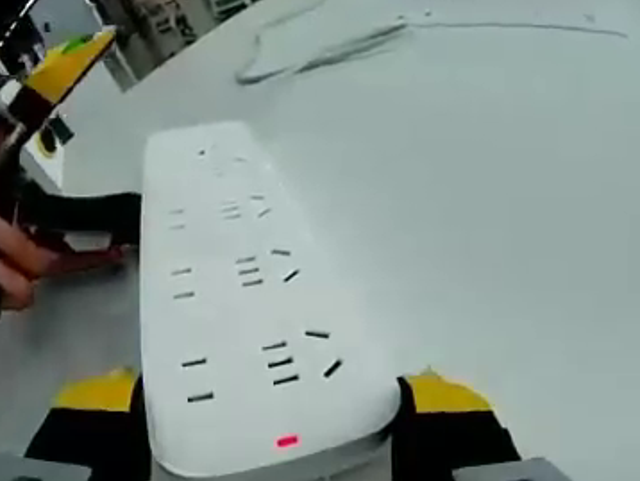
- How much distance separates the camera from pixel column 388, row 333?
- Estimated at 14.6 centimeters.
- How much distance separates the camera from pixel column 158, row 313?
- Estimated at 11.4 centimeters.
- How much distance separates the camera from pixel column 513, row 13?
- Estimated at 33.2 centimeters.
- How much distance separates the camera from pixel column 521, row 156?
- Estimated at 18.8 centimeters.
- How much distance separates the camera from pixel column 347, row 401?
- Estimated at 9.5 centimeters.
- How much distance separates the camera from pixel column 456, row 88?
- Estimated at 25.5 centimeters.
